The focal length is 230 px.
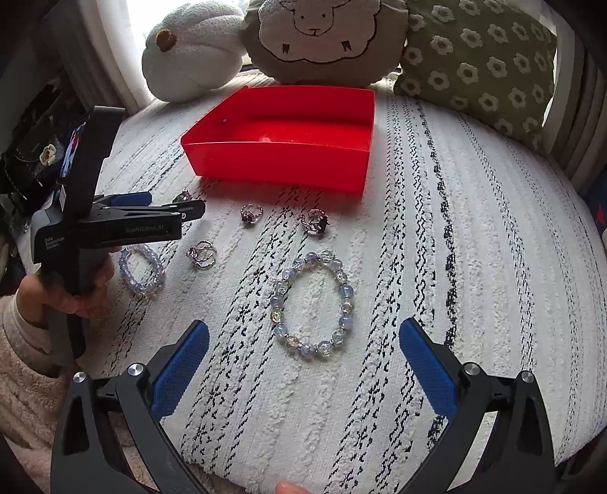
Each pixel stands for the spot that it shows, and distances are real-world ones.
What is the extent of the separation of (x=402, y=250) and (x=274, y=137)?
0.732ft

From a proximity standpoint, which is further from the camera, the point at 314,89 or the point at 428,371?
the point at 314,89

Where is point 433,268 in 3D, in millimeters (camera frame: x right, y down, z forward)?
(109, 13, 172)

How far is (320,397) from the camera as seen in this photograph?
130 millimetres

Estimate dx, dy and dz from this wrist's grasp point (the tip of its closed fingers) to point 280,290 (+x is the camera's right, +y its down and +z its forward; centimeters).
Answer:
(-1.7, -0.9, 4.0)

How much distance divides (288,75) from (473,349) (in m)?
0.543

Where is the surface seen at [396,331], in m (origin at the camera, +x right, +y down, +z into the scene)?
(0.067, 0.056, 0.149)

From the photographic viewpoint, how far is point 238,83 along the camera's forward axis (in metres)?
0.488

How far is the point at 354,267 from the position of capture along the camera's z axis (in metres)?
0.179

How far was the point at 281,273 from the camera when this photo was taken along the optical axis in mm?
182

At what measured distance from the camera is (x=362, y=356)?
5.62 inches

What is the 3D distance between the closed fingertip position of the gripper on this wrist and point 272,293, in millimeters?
51

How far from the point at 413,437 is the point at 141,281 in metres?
0.263

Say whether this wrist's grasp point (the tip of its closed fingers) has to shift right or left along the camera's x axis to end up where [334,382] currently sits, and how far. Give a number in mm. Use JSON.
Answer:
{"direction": "right", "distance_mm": 20}

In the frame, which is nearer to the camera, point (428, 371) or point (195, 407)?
point (428, 371)

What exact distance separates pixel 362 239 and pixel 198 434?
0.662 feet

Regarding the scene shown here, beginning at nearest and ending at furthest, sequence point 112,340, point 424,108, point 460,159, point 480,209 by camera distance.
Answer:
1. point 112,340
2. point 480,209
3. point 460,159
4. point 424,108

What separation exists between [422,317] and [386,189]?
133mm

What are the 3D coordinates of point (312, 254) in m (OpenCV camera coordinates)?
(0.008, 0.001, 0.180)

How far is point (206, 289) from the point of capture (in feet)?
0.587

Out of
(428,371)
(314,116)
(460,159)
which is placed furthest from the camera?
(314,116)

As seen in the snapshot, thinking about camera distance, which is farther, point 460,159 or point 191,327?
point 460,159

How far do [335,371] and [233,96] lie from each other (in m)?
0.354

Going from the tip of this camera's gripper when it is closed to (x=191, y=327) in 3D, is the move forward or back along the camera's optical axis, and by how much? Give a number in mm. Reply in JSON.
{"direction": "back", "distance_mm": 35}

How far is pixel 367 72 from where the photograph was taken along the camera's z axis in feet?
1.140

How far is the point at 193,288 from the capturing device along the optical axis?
0.590 feet

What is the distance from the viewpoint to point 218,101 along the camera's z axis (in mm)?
420
